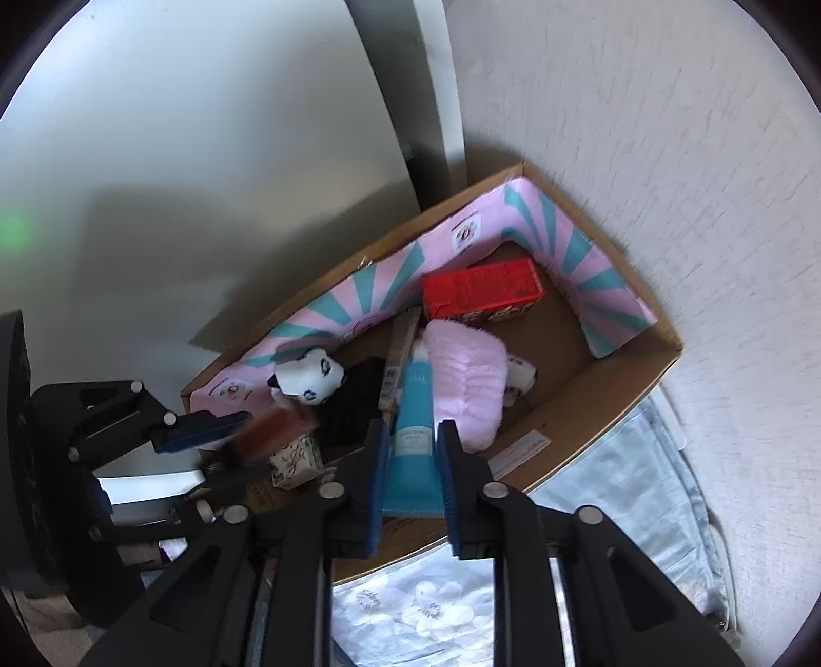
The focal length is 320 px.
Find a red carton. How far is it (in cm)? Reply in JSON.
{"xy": [480, 288], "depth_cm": 22.5}
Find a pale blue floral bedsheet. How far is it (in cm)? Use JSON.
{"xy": [637, 483], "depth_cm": 20.4}
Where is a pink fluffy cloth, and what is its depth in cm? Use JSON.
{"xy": [467, 375], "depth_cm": 18.2}
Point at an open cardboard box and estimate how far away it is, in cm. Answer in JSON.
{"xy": [606, 390], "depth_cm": 17.1}
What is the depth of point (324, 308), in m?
0.214
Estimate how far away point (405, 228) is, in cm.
19.7
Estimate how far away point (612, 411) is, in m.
0.147
